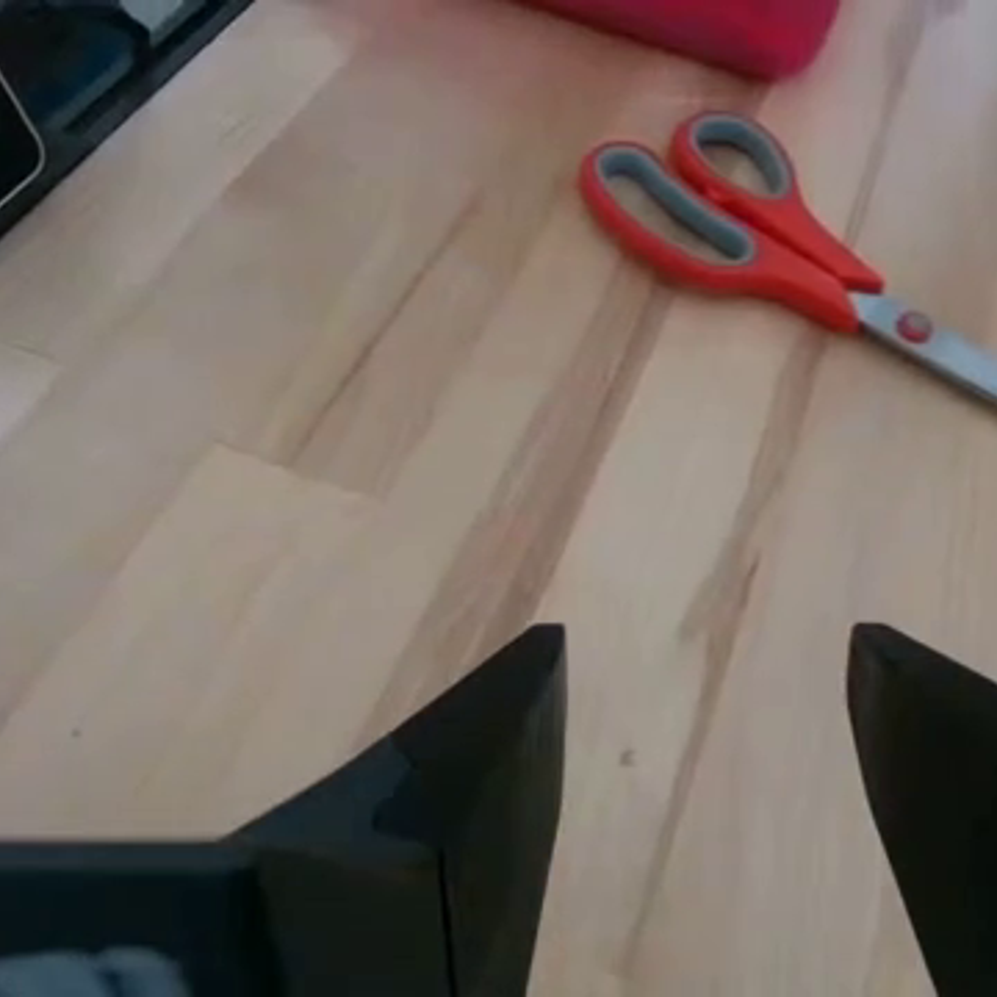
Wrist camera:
After a horizontal flip (left swapped with right), which half of the image would the scissors be in, right or left? -> Left.
If you ran np.fliplr on the photo, which side would the scissors appear on, left or right? -> Left.
